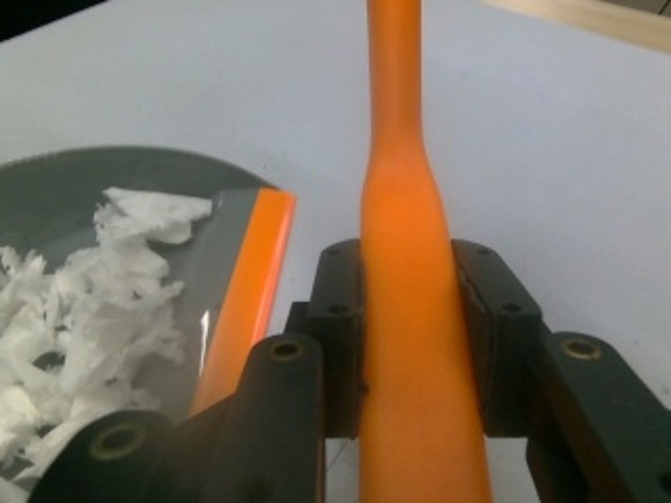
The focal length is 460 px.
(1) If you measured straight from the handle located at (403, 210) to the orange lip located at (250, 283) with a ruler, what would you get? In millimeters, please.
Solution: 79 millimeters
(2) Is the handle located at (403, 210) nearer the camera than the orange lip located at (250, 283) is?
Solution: Yes
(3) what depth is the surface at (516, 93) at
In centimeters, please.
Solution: 25.5 centimeters
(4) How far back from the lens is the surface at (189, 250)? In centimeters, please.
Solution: 20.2 centimeters
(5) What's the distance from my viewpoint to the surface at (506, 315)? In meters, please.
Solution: 0.073 meters
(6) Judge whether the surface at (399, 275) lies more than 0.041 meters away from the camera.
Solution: Yes
